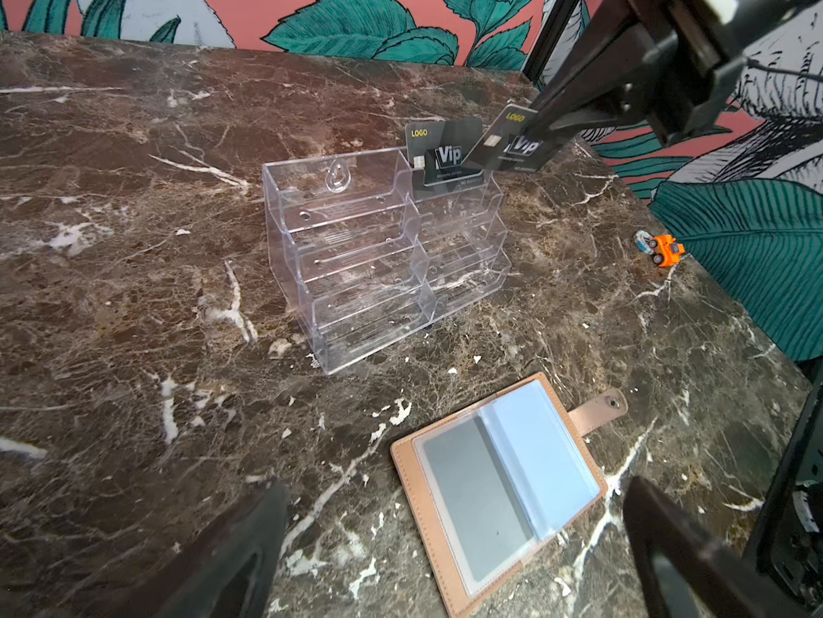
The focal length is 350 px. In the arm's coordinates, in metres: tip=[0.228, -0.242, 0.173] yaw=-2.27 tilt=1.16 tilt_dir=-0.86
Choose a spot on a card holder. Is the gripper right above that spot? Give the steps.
Card holder: at (500, 475)
Spot straight below the gripper: (360, 546)
Error right in the image ≈ 0.095 m
Error up in the image ≈ 0.044 m
Image right, in the arm's axes = (cos(yaw), sin(yaw)) = (cos(-2.27), sin(-2.27)) = (-0.644, -0.765)
Image up, in the arm's axes = (-sin(yaw), cos(yaw)) = (0.765, -0.644)
Move = error right × image right + error up × image up = 0.095 × (-0.644, -0.765) + 0.044 × (0.765, -0.644) = (-0.028, -0.101) m
New position = tip + move = (0.228, -0.242) + (-0.028, -0.101) = (0.200, -0.343) m
Length of the move = √((-0.028)² + (-0.101)²) = 0.105 m
Lined up (within 0.02 m)? 0.105 ≥ 0.02, so no
